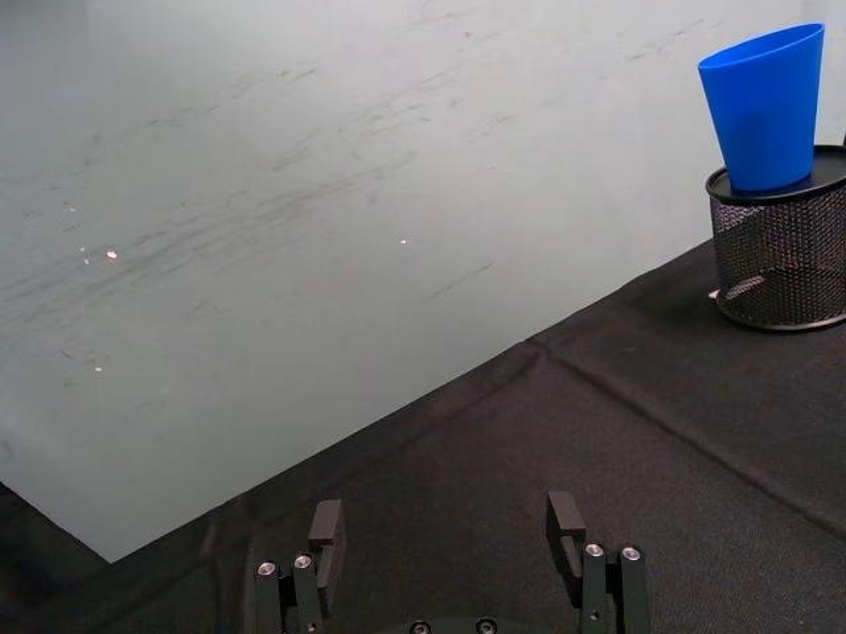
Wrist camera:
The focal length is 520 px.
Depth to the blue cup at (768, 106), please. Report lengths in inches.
11.6 inches

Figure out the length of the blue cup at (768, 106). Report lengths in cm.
9.6 centimetres

